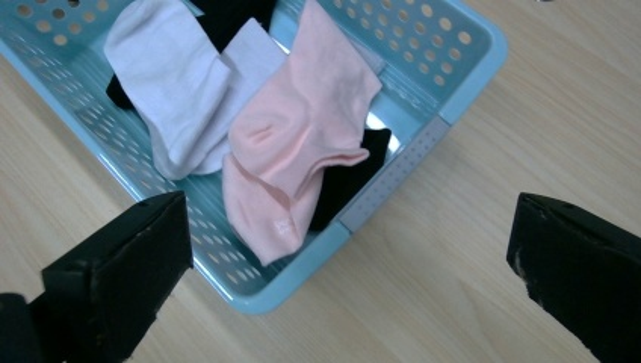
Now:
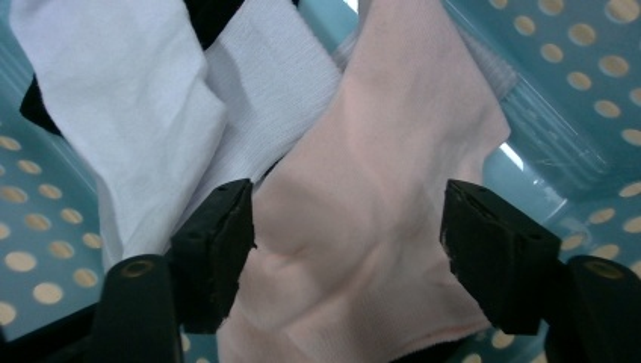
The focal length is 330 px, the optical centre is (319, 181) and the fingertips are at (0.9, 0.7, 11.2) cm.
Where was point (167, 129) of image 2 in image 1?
[196, 89]
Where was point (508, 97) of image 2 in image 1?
[382, 73]
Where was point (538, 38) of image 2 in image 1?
[386, 39]
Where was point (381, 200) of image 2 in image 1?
[308, 104]
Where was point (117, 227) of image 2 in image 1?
[163, 143]
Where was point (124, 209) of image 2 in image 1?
[168, 133]
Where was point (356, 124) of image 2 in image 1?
[295, 72]
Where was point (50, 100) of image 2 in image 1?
[125, 84]
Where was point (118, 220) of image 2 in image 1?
[164, 139]
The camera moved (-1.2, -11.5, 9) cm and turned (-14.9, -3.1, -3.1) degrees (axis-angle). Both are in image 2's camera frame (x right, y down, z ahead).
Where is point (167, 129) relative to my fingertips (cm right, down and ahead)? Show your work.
Match in image 1: (196, 89)
Lens distortion: small
Corrected for the turn = (196, 89) rotated by (14.9, 3.1, 3.1) degrees = (211, -17)
Parallax in y = -17 - 129 = -146 px
Pixels from centre = -17 - 181 = -198 px
Depth = (focal length * move down - pixels from centre * move ahead) / parallax = (330 * (-11.5) - (-198) * 9) / (-146) = (-3795 - (-1782)) / (-146) = -2013 / (-146) = 13.8 cm
Right of the camera = (x - centre x) * depth / focal length = (167 - 319) * 13.8 / 330 = -6.4 cm
Down from the camera = (y - centre y) * depth / focal length = (129 - 181) * 13.8 / 330 = -2.2 cm
Offset = (right, down, depth) - fingertips = (-6.4, -2.2, 13.8) - (0.9, 0.7, 11.2) = (-7.3, -2.9, 2.6) cm
If I closed now, would that point be between the fingertips? no
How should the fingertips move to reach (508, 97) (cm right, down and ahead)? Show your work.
Match in image 1: (382, 73)
Lens distortion: small
Corrected for the turn = (382, 73) rotated by (14.9, 3.1, 3.1) degrees = (420, -31)
Parallax in y = -31 - 97 = -128 px
Pixels from centre = -31 - 181 = -212 px
Depth = (focal length * move down - pixels from centre * move ahead) / parallax = (330 * (-11.5) - (-212) * 9) / (-128) = (-3795 - (-1908)) / (-128) = -1887 / (-128) = 14.7 cm
Right of the camera = (x - centre x) * depth / focal length = (508 - 319) * 14.7 / 330 = 8.4 cm
Down from the camera = (y - centre y) * depth / focal length = (97 - 181) * 14.7 / 330 = -3.7 cm
Offset = (right, down, depth) - fingertips = (8.4, -3.7, 14.7) - (0.9, 0.7, 11.2) = (7.5, -4.4, 3.5) cm
If I closed now, would that point be between the fingertips? no
